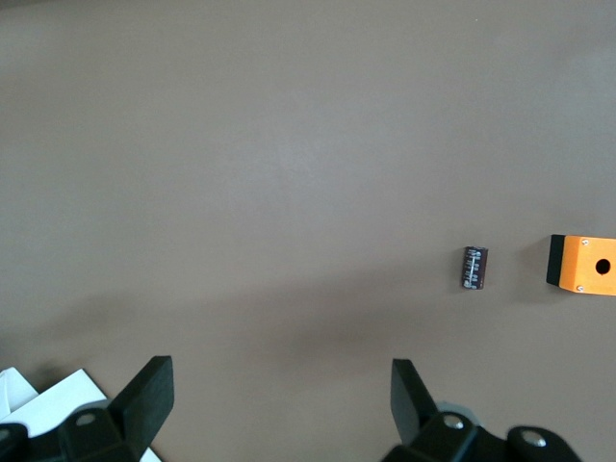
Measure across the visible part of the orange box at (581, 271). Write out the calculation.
Physical span ≈ 7.6 cm
Edges: (580, 293), (584, 237)
Apparent span = √((584 - 580)² + (293 - 237)²) = 56 px
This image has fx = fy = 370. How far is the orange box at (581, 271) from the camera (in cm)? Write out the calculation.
Distance from the camera = focal length × physical span / apparent span = 370 × 7.6 / 56 = 50.2 cm
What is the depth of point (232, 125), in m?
0.561
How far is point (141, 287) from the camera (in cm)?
58.2
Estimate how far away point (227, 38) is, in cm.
55.2
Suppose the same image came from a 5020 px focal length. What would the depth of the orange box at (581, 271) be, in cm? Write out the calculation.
Distance from the camera = focal length × physical span / apparent span = 5020 × 7.6 / 56 = 681.3 cm
